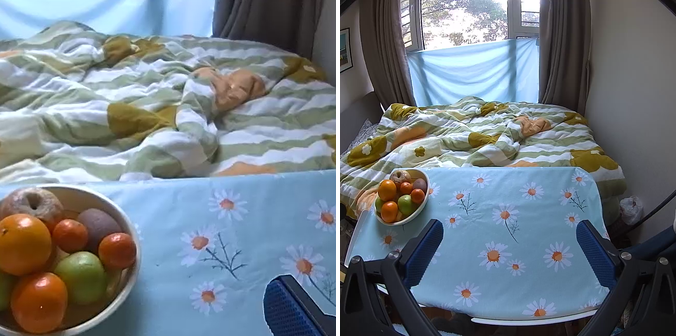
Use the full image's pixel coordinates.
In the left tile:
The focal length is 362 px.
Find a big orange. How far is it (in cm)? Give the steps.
Location: (21, 245)
Edge pixels: (14, 214), (28, 275)
Apparent size = √((28 - 14)² + (275 - 214)²) = 63 px
True size ≈ 5.7 cm
Distance = focal length × true size / apparent size = 362 × 5.7 / 63 = 32.8 cm
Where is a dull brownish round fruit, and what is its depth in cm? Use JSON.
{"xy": [99, 224], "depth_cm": 38.4}
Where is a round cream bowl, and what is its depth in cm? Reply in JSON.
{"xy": [98, 317], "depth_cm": 31.0}
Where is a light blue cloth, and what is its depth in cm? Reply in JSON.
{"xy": [263, 236], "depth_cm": 41.7}
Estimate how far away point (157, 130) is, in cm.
83.8
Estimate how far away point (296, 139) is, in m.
0.845
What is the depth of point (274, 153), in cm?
78.8
